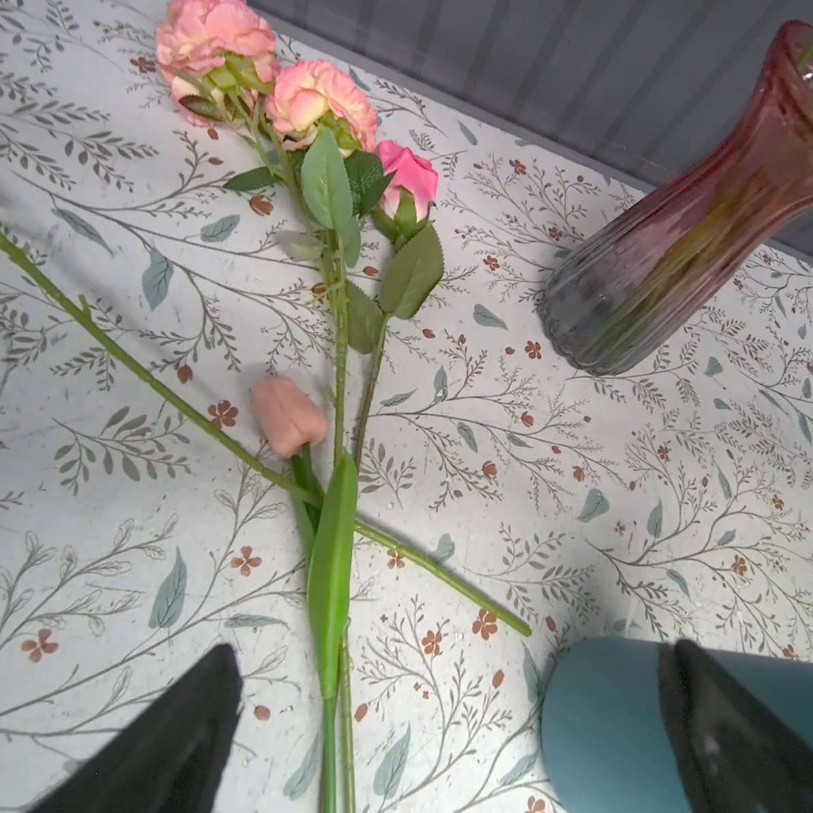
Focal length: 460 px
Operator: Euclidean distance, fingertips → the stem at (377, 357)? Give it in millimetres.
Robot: 233 millimeters
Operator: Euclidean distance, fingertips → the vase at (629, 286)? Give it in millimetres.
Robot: 280 millimeters
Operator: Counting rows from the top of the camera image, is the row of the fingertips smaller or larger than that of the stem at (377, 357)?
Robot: larger
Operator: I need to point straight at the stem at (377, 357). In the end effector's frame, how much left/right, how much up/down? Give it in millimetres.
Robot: left: 50 millimeters; down: 24 millimeters
